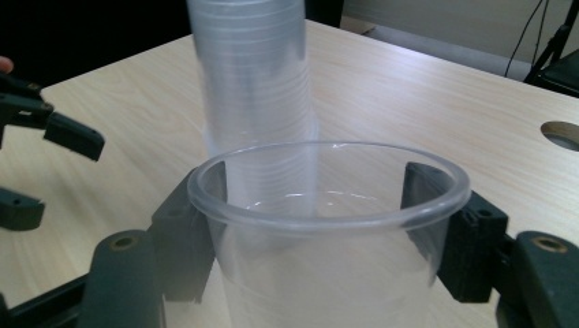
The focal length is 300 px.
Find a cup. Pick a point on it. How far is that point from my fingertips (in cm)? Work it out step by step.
Where the fingertips would meet: pixel (312, 181), depth ≈ 11.2 cm
Cup: pixel (331, 254), depth ≈ 6.0 cm
Ahead = object depth − fingertip depth = 6.0 − 11.2 = -5.2 cm
Right of the fingertips ≈ 0.0 cm
Down from the fingertips ≈ 1.2 cm
Total distance = √(ahead² + right² + down²) = √((-5.2)² + 0.0² + 1.2²) = 5.3 cm
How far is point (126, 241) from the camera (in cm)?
6.7
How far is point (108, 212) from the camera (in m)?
0.255
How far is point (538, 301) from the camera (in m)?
0.053
